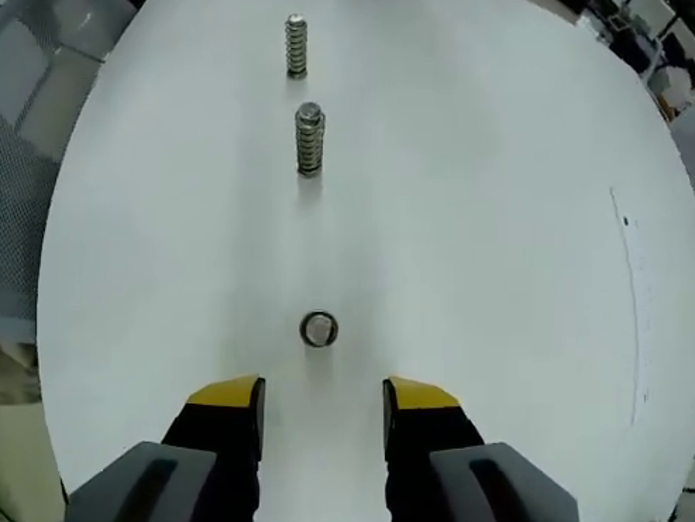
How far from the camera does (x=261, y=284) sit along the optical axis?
17.0 centimetres

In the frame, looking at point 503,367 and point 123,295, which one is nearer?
point 123,295

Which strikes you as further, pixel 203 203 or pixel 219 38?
pixel 219 38

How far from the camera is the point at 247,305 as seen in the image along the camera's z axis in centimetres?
16.6

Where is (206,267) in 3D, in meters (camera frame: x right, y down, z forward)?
(-0.085, 0.004, 0.167)

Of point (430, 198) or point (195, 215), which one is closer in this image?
point (195, 215)

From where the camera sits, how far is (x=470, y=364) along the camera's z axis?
175mm

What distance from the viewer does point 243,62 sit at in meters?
0.207

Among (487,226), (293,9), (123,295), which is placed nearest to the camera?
(123,295)

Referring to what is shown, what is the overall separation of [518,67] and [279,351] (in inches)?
15.24

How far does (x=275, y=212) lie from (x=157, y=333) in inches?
4.27

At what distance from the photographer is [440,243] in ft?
0.625

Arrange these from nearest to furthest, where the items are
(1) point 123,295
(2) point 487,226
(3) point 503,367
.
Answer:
(1) point 123,295 < (3) point 503,367 < (2) point 487,226

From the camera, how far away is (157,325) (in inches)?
6.10

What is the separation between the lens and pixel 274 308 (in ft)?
0.551

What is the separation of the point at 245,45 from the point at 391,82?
13.9 cm

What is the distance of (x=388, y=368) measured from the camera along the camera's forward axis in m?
0.169

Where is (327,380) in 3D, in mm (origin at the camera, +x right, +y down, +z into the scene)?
(-10, 69, 163)

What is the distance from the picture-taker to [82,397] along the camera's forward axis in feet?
0.433

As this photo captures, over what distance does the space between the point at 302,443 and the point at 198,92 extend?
26.9 cm

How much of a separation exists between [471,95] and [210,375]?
1.001 feet

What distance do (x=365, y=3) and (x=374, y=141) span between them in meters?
0.215

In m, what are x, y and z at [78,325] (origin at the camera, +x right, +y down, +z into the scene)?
(-0.188, 0.049, 0.144)
